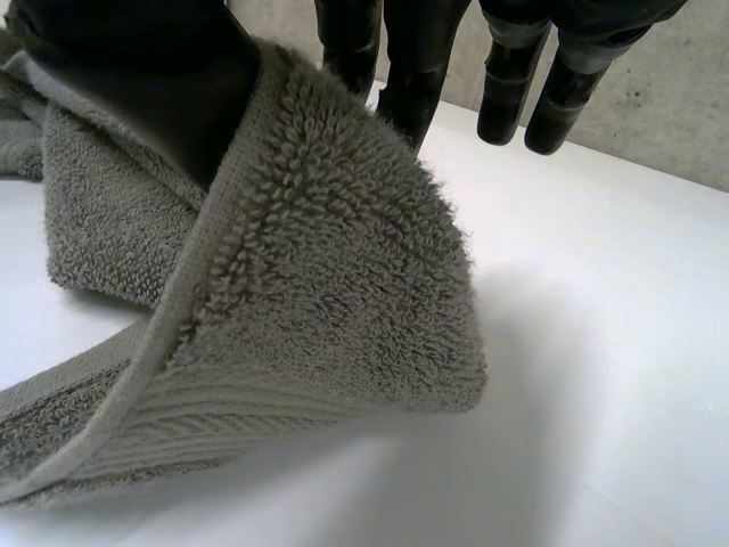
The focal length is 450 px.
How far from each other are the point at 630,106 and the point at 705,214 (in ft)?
0.55

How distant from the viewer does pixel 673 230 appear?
445 millimetres

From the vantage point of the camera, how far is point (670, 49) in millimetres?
513

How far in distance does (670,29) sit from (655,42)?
1.7 centimetres

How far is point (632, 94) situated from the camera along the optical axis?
548 mm

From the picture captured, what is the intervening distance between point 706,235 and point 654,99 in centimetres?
19.3

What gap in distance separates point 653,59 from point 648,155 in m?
0.11

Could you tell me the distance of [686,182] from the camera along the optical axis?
531mm

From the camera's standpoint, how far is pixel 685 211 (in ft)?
1.56

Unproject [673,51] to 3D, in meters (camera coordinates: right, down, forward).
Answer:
(0.361, -0.251, 0.512)

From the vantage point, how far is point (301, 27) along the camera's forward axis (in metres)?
0.82

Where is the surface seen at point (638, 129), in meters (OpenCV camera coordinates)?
(0.348, -0.176, 0.557)

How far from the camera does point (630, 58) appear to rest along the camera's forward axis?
538 mm

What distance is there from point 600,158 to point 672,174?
88mm

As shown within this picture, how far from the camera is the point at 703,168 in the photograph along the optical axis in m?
0.53

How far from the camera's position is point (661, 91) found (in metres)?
0.53

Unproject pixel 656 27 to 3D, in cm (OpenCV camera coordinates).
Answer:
(34.2, -28.0, 51.4)
